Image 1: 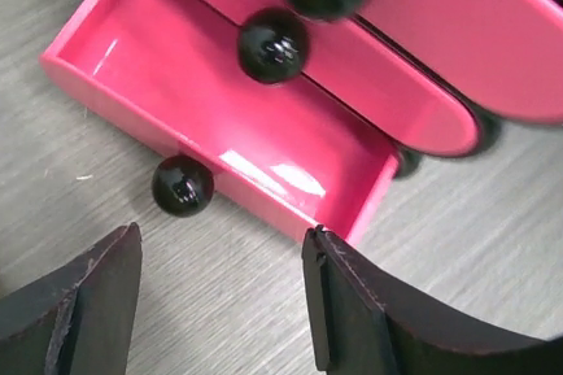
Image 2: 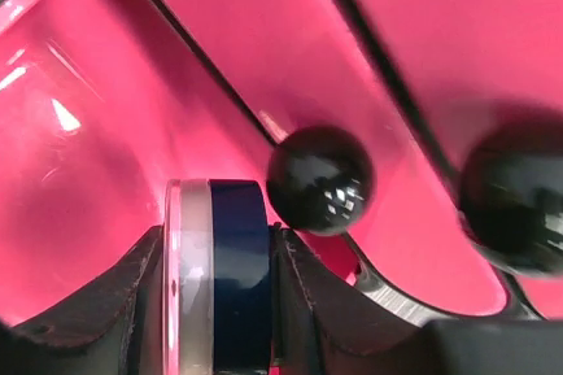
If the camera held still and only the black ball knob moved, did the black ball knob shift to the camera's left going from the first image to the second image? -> no
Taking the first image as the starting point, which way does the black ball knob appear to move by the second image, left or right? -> right
